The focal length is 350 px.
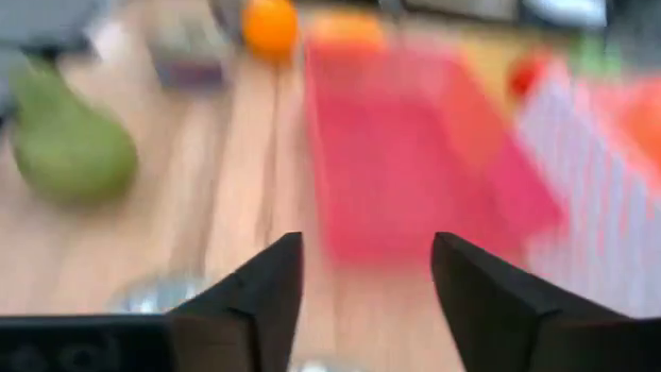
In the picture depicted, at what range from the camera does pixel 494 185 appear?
1.120 feet

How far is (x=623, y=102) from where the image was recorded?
30.7 centimetres

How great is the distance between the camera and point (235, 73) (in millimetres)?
432

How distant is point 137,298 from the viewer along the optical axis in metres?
0.238

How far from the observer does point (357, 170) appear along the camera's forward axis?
357mm

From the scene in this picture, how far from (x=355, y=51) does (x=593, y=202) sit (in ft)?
0.925

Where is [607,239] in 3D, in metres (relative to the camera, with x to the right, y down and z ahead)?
(0.191, 0.037, 0.234)

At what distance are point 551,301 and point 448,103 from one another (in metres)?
0.401

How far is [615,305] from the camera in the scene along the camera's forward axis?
0.227 m

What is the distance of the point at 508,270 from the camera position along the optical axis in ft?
0.248

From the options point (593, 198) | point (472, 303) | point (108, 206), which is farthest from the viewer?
point (108, 206)

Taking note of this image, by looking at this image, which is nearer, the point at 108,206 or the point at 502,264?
the point at 502,264

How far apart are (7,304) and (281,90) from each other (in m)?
0.317

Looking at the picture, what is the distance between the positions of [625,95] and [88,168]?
0.451 metres

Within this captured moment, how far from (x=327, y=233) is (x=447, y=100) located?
0.255m

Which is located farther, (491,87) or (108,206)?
(491,87)

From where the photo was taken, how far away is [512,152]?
0.321 m

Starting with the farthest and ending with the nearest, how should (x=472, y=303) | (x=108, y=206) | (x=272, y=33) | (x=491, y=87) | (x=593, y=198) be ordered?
(x=491, y=87) > (x=272, y=33) > (x=108, y=206) > (x=593, y=198) > (x=472, y=303)

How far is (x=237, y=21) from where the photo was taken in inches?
17.99

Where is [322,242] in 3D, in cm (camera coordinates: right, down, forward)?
(-0.7, 4.8, 29.3)

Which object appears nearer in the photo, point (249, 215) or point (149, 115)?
point (249, 215)

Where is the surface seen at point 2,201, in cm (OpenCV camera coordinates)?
(-25.5, 1.2, 26.7)

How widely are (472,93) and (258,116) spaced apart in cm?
24.1
